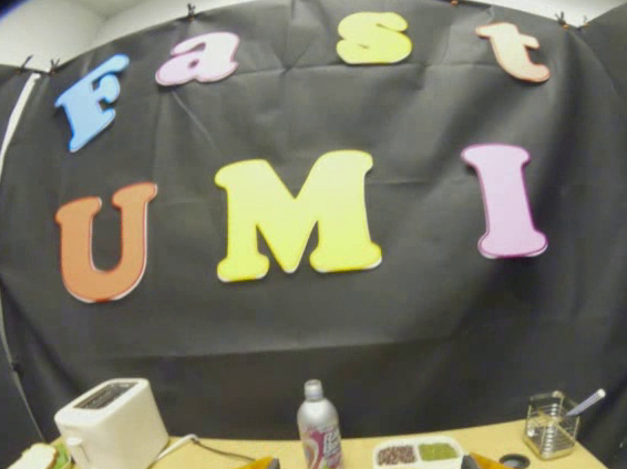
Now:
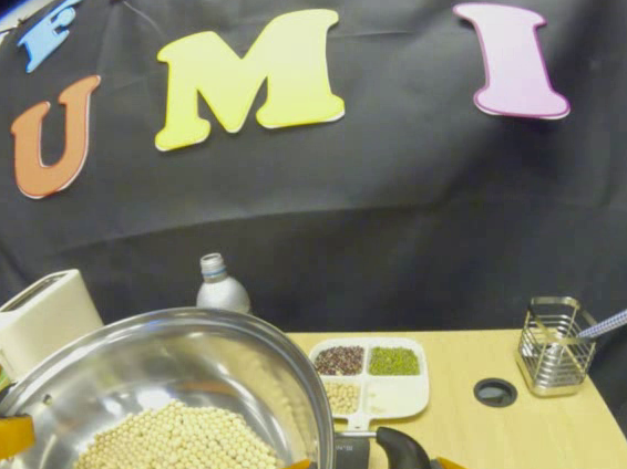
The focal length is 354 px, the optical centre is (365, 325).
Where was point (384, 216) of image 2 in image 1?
[414, 345]
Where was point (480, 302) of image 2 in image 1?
[487, 404]
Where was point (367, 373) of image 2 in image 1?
[421, 461]
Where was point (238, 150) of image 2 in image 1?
[293, 287]
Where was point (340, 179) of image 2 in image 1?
[379, 317]
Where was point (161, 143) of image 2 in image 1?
[223, 273]
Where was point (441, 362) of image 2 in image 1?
[471, 448]
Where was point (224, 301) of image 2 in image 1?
[320, 416]
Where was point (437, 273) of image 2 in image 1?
[453, 386]
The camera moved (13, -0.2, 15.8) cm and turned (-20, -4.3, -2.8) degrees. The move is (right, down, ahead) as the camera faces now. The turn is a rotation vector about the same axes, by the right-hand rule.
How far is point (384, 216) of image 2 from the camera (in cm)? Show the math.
Same point in image 1: (414, 345)
Lens distortion: too large to triangulate
Estimated depth ≈ 54.8 cm
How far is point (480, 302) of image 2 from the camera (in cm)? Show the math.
Same point in image 1: (487, 404)
Lens distortion: too large to triangulate
Estimated depth ≈ 61.7 cm
